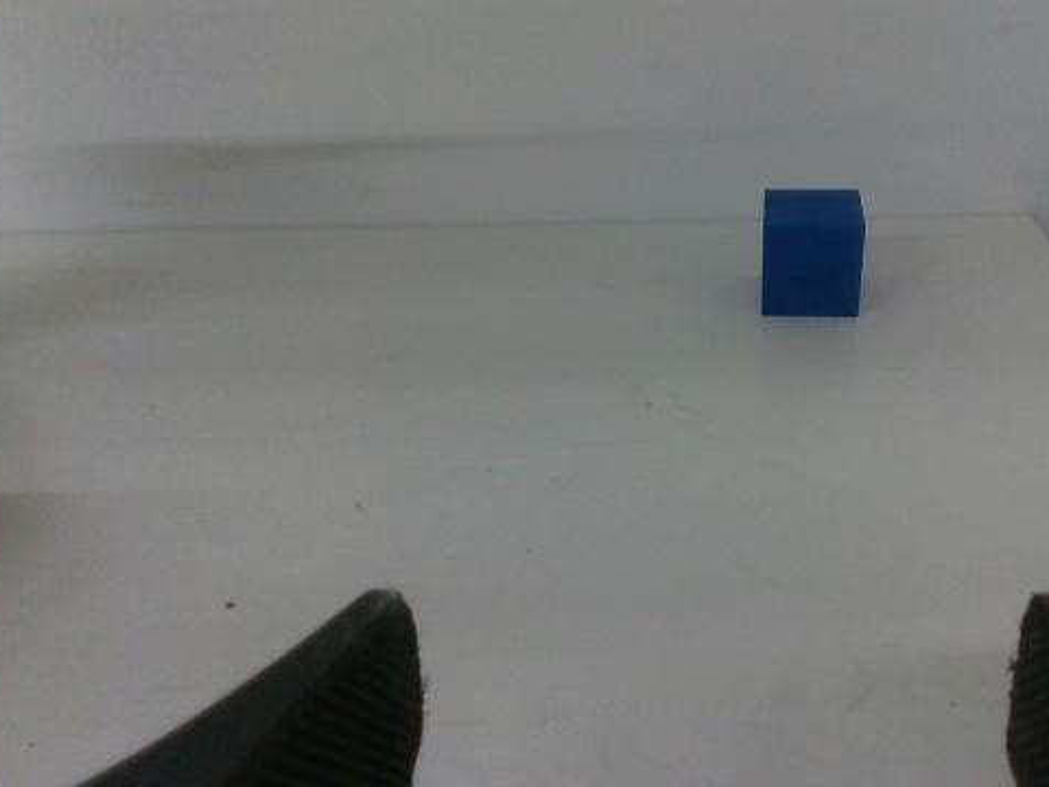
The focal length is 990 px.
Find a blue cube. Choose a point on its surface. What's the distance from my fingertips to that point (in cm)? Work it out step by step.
Where the fingertips would meet: at (712, 665), depth ≈ 11.9 cm
Blue cube: at (814, 217), depth ≈ 49.8 cm
Ahead = object depth − fingertip depth = 49.8 − 11.9 = 37.9 cm
Right of the fingertips ≈ 7.4 cm
Down from the fingertips ≈ -12.3 cm
Total distance = √(ahead² + right² + down²) = √(37.9² + 7.4² + (-12.3)²) = 40.5 cm
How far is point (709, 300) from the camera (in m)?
0.541
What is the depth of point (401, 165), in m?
0.631
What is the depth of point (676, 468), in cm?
40.3
